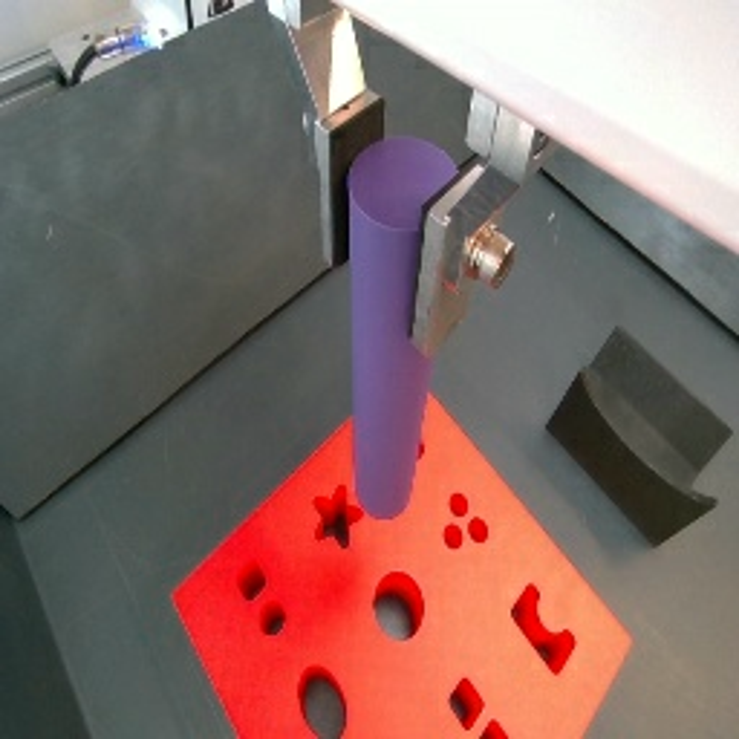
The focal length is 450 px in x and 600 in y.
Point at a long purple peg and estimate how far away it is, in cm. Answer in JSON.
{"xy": [385, 336], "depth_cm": 15.7}
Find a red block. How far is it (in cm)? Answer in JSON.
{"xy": [290, 593], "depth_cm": 31.3}
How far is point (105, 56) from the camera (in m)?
0.61
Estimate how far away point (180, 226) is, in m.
0.41
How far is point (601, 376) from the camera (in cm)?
45.5
